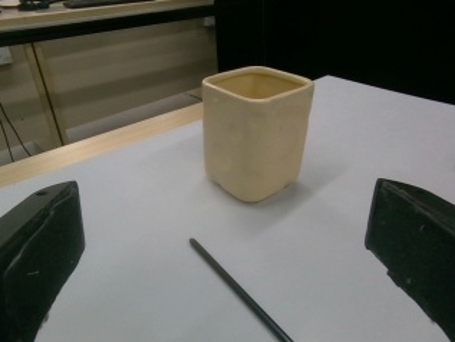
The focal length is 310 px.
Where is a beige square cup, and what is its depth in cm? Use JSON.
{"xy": [261, 157], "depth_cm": 27.1}
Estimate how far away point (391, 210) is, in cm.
7.5
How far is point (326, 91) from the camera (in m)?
0.56
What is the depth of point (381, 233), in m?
0.08
